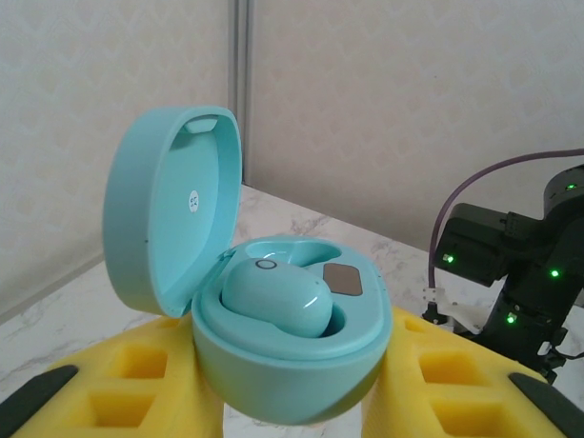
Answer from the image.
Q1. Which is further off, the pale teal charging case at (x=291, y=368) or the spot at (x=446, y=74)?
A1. Farther: the spot at (x=446, y=74)

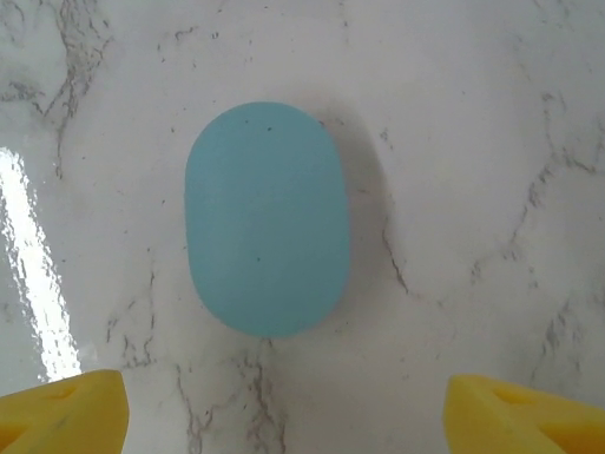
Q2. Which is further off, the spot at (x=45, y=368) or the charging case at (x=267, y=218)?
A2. Farther: the spot at (x=45, y=368)

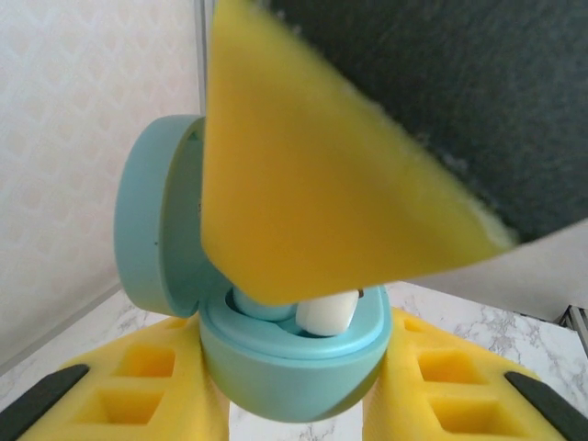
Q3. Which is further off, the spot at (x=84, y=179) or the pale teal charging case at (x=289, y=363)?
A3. Farther: the spot at (x=84, y=179)

